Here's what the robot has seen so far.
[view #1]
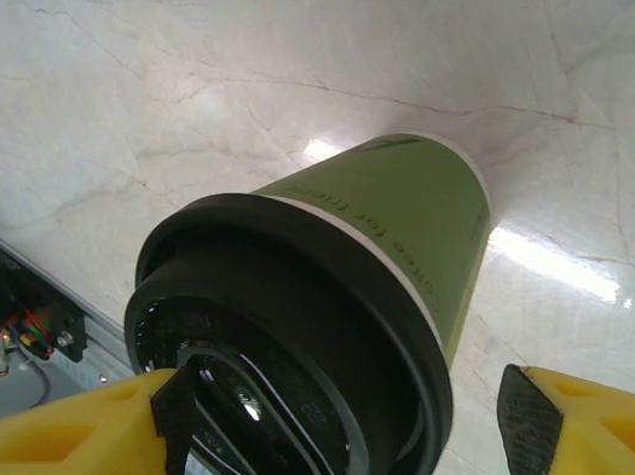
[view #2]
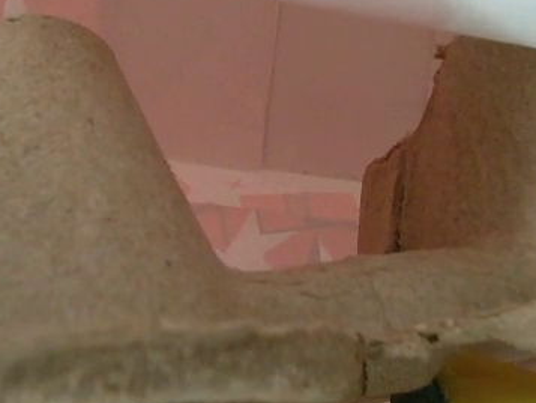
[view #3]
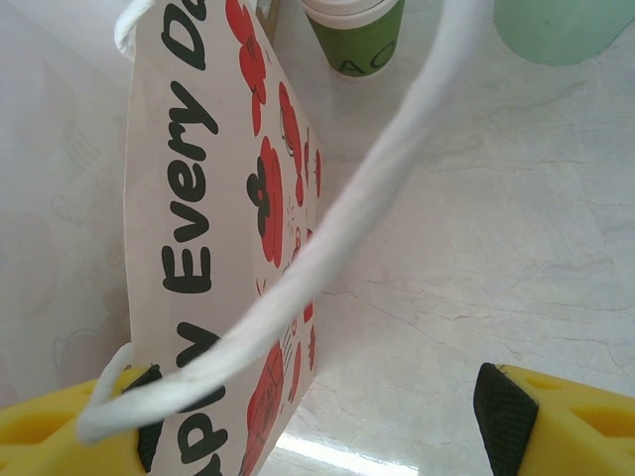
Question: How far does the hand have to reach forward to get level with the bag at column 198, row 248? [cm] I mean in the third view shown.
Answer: Roughly 2.7 centimetres.

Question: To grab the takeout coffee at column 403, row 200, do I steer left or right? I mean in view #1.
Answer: That's right.

